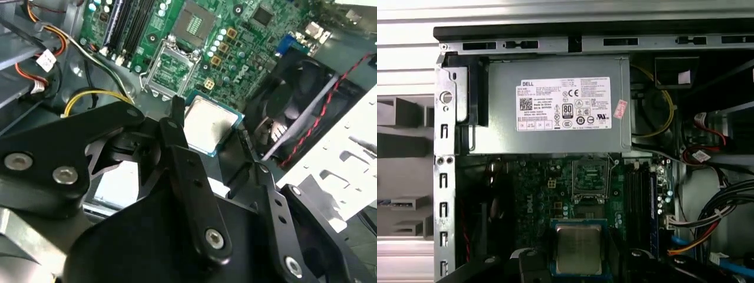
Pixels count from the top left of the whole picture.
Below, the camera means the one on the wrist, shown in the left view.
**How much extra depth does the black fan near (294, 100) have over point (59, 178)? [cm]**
Roughly 14.6 cm

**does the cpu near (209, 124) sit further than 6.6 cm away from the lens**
Yes

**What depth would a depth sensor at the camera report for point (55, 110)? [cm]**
Roughly 34.0 cm

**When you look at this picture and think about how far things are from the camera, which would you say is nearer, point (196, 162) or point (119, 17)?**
Point (196, 162)

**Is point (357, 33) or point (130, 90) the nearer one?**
Point (357, 33)

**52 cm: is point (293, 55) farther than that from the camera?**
No

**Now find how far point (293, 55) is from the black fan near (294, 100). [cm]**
Roughly 5.7 cm

